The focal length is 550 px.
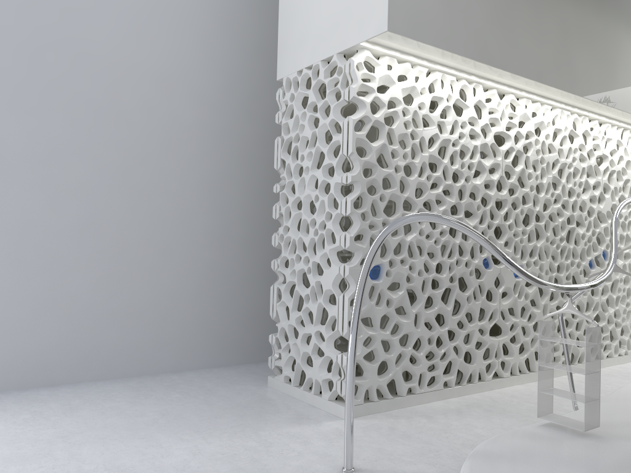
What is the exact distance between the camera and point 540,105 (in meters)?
6.11

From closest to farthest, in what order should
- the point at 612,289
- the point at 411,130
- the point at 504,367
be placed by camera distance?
the point at 411,130 < the point at 504,367 < the point at 612,289

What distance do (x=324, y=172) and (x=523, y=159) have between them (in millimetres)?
2437

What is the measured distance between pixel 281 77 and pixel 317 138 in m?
0.97

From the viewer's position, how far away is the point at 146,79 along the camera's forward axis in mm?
5837

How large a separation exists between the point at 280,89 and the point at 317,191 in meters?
1.29

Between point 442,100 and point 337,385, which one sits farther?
point 442,100

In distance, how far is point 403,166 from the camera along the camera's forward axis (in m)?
4.89

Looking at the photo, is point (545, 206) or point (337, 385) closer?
point (337, 385)

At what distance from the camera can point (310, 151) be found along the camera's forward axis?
504 cm

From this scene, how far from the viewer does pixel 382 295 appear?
478cm

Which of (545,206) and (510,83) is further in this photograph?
(545,206)

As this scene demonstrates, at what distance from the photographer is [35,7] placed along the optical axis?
206 inches

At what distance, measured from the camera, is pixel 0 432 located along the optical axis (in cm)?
399

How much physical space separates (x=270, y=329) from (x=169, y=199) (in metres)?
2.01

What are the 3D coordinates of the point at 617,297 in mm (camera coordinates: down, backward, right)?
(805, -7174, 3960)

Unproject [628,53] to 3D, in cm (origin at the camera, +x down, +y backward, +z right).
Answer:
(-217, -647, 371)

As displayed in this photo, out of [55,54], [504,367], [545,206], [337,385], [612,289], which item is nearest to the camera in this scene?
[337,385]

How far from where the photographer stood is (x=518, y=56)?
5214 mm

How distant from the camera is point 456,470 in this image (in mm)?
3513

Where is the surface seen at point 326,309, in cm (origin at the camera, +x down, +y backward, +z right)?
(64, -476, 9)

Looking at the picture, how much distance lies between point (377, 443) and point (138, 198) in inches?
138

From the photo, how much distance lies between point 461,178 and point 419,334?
1585mm
